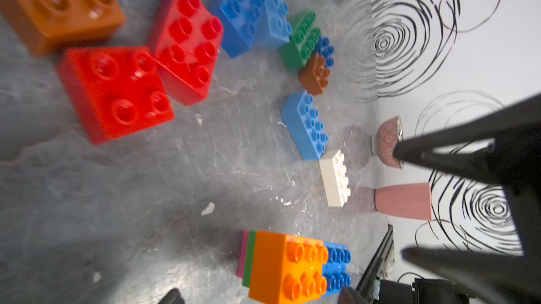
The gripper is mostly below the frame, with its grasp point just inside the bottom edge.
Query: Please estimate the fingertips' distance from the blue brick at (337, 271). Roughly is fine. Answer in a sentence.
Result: It measures 9 cm.
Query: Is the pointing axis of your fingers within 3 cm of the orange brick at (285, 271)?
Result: Yes
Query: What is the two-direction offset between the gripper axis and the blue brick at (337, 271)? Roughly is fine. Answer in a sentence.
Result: The gripper should go 6 cm right and 5 cm down.
